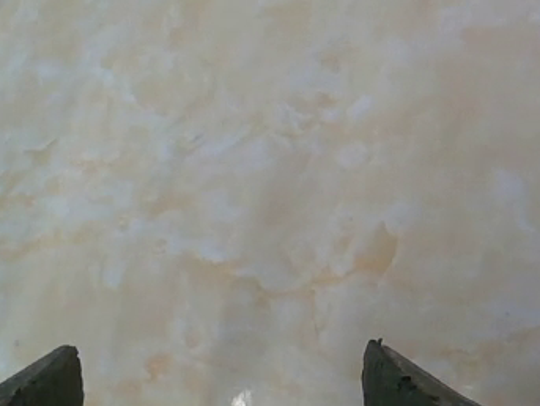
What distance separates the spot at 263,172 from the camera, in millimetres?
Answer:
282 millimetres
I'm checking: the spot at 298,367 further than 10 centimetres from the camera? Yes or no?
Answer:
Yes
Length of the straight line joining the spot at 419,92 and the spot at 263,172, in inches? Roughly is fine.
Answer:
3 inches
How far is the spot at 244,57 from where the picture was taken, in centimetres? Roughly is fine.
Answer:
31 centimetres
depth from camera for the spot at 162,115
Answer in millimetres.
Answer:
323 millimetres
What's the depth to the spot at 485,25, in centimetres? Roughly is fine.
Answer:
26 centimetres
